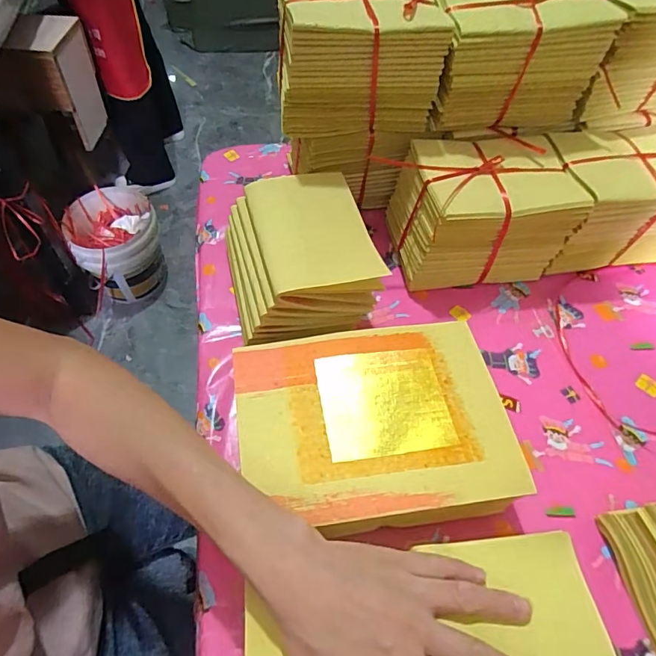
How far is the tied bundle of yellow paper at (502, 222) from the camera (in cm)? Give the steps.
Endpoints: (387, 208), (592, 208)
True size ≈ 24.1 cm
Size in pixels = 592 - 387 = 205 px
Focal length ≈ 460 px
Distance from the camera = focal length · true size / size in pixels = 460 · 24.1 / 205 = 54.1 cm
